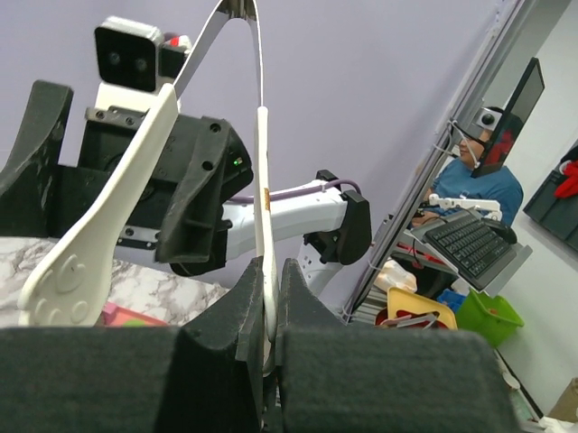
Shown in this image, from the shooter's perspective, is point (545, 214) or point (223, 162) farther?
point (545, 214)

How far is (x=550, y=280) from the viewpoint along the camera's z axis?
221.0cm

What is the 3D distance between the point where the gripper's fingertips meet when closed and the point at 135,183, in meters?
0.070

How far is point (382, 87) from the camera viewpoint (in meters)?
0.728

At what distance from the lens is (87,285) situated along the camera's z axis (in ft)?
0.435

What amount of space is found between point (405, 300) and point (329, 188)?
704 millimetres

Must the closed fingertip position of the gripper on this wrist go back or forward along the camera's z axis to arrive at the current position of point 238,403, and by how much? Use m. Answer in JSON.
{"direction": "back", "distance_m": 0.087}

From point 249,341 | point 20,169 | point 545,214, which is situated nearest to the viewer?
point 249,341

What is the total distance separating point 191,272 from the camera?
1.207ft

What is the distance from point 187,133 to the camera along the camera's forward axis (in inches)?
10.00

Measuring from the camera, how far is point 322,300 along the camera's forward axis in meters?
0.995

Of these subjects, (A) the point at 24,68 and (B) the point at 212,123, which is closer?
(B) the point at 212,123

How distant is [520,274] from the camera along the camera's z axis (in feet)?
7.927

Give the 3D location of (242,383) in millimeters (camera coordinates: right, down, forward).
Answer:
(-9, 29, 62)

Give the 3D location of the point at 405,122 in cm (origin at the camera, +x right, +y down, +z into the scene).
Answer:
(24.7, -21.4, 76.5)

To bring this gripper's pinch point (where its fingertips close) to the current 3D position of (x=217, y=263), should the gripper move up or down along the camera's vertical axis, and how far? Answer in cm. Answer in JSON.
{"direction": "down", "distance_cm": 2.9}

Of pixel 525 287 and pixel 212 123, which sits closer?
pixel 212 123

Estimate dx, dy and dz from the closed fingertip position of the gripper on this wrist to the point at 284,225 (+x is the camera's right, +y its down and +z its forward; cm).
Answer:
(-0.3, -1.3, 29.0)

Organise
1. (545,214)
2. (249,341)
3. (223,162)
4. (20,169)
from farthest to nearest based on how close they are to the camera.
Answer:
(545,214)
(223,162)
(20,169)
(249,341)

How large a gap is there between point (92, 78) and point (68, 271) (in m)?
0.725

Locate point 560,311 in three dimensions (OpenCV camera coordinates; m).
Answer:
(1.610, 0.545, 2.098)

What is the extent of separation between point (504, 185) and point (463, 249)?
1.019 m

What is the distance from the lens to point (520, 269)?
2427 millimetres

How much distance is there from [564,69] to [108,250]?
326.1cm

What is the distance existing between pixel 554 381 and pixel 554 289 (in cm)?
53.5

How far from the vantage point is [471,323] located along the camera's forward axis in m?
2.342

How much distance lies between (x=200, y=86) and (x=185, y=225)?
58.6cm
